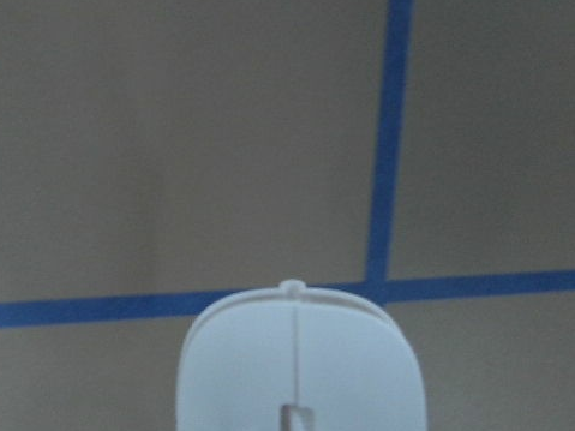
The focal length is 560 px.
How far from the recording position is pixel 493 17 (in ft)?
0.736

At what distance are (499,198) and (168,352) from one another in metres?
0.154

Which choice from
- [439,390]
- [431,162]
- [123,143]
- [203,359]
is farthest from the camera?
[439,390]

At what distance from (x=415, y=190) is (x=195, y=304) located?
10.3 centimetres

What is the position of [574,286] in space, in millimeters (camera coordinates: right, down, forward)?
(132, 33, 265)

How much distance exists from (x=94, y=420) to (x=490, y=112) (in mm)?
209

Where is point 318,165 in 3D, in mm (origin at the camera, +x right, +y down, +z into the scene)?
(12, -20, 225)

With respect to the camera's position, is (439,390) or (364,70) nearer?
(364,70)

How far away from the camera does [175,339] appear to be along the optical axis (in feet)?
0.767

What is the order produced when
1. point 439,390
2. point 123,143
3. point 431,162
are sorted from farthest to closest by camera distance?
point 439,390, point 431,162, point 123,143

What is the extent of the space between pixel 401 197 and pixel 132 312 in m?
0.121

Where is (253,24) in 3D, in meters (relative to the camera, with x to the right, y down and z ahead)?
(-0.013, -0.071, 0.207)

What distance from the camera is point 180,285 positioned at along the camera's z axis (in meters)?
0.228

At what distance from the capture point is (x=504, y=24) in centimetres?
22.8

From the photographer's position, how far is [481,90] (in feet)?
0.749

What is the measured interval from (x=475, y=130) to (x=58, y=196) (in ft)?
0.550

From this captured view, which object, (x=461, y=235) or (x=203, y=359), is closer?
(x=203, y=359)

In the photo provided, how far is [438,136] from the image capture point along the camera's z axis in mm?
229

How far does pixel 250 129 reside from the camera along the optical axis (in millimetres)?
217

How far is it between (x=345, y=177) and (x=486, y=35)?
79 millimetres

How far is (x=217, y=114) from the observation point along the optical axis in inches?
8.41

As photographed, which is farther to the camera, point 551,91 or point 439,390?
point 439,390

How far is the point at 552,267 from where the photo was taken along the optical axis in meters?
0.260
